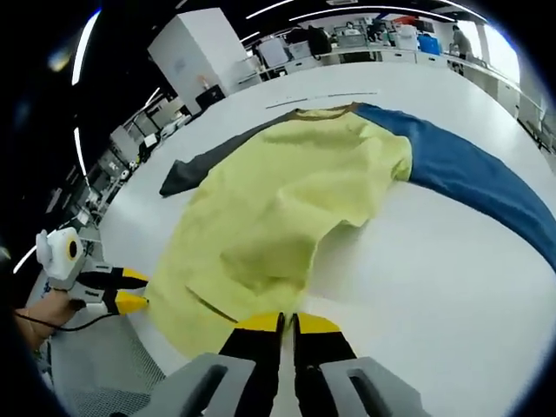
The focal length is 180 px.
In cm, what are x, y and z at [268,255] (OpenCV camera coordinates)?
(-1.2, 2.3, 13.5)

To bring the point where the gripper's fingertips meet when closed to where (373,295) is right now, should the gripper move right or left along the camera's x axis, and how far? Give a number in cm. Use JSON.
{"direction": "right", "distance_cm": 4.8}

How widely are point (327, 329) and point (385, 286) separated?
2.06 inches

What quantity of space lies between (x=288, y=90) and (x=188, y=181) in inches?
17.13

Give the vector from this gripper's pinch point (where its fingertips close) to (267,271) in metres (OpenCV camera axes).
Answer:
(-0.025, -0.019, 0.011)

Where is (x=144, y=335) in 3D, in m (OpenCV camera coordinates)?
(-0.195, 0.154, 0.165)

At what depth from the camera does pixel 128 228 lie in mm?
388

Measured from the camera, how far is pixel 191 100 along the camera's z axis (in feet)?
7.922

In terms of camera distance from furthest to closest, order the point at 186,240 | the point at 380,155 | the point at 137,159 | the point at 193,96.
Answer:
1. the point at 193,96
2. the point at 137,159
3. the point at 186,240
4. the point at 380,155

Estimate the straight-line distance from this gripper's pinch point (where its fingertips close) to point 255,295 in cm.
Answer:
3.5

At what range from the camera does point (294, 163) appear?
8.07 inches

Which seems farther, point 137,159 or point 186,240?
point 137,159

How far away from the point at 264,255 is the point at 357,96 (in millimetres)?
374

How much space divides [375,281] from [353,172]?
0.087 meters

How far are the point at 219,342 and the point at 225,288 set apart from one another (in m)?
0.050

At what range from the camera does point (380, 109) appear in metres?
0.221

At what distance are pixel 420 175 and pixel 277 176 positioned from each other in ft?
0.506

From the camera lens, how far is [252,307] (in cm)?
12.8

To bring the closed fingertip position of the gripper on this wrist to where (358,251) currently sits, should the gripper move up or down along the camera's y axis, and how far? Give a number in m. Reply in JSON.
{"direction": "up", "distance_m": 0.036}

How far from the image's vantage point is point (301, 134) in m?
0.221

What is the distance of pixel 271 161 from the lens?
0.224 metres

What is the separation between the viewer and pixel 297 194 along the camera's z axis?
0.140m

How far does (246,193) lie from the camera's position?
0.685 ft

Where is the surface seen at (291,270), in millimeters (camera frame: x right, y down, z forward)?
(5, 33, 129)

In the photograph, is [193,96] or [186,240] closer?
[186,240]

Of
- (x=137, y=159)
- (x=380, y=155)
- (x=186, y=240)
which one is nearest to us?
(x=380, y=155)

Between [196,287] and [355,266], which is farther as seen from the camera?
[196,287]
